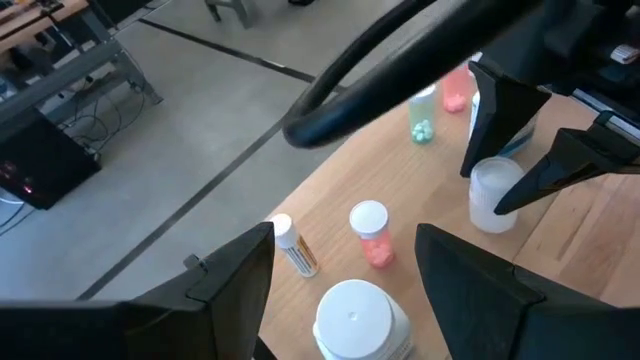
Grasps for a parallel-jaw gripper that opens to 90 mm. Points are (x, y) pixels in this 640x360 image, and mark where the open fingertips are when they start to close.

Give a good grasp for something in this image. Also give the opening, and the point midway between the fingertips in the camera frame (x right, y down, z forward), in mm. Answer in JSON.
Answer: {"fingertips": [[344, 246], [405, 228]], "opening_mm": 48, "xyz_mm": [40, 41, 243]}

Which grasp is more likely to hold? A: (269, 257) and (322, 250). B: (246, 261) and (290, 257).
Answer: A

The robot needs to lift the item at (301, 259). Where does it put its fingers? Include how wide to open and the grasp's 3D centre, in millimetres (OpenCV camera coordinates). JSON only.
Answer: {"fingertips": [[274, 248], [318, 242]], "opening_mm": 36, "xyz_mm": [-20, 48, 247]}

